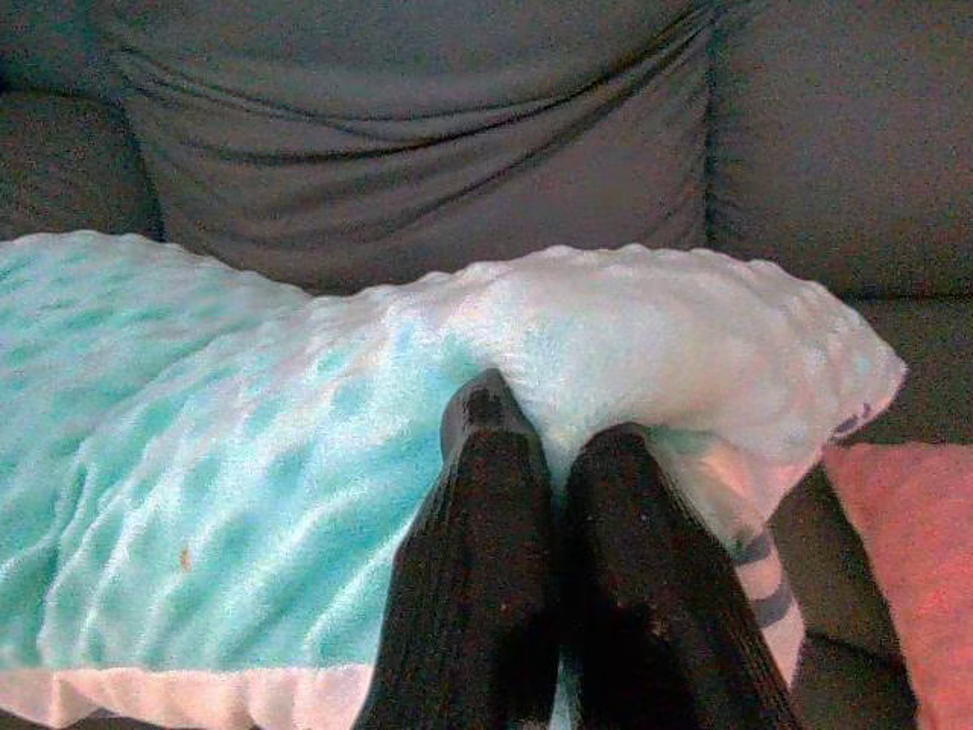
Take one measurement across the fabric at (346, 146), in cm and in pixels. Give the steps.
Physical size ~ 42.1 cm
Edges: (143, 146), (703, 146)
Size in the image = 703 - 143 = 560 px
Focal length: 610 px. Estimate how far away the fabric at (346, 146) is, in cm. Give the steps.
Distance from the camera = focal length * physical size / size in the image = 610 * 42.1 / 560 = 45.9 cm
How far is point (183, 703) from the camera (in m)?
0.12
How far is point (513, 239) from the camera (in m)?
0.47
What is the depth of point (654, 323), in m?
0.10
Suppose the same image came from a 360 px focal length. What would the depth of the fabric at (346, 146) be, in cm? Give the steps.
Distance from the camera = focal length * physical size / size in the image = 360 * 42.1 / 560 = 27.1 cm
